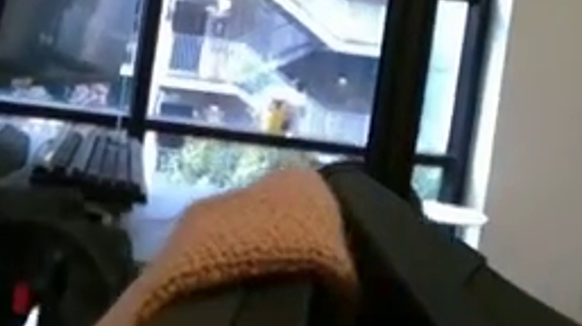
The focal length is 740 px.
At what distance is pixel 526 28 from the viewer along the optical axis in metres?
2.568

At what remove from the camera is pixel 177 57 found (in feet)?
8.924

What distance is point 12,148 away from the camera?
1.148m

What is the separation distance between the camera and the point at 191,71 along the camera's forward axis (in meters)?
2.736

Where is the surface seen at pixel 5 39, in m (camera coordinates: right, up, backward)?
(-0.375, 0.161, -0.925)

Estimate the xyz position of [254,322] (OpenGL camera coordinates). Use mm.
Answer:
(-3, -13, -64)

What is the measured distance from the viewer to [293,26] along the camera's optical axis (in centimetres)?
277.7

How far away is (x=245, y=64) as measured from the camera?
2.769m

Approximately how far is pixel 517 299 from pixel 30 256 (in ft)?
1.356

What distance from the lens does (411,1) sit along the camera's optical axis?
1.752 ft

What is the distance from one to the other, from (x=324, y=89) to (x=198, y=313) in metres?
2.791

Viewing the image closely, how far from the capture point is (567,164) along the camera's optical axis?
104.30 inches

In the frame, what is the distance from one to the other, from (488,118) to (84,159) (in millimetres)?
1809

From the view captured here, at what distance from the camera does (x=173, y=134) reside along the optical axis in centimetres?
275.6

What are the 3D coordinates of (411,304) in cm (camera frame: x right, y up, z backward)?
(1.1, -1.3, -6.9)
